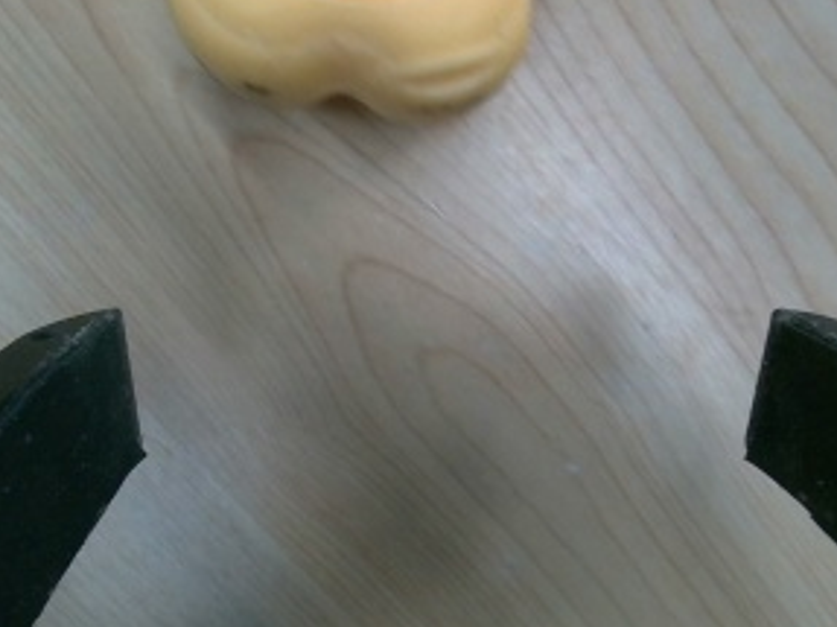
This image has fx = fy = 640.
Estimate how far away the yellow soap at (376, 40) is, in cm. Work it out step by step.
True span ≈ 4.9 cm
Endpoints: (185, 40), (526, 40)
Apparent span = 526 − 185 = 341 px
Distance from the camera = focal length × true span / apparent span = 640 × 4.9 / 341 = 9.2 cm
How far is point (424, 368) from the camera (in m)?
0.12
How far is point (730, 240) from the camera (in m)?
0.12
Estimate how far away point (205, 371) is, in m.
0.12
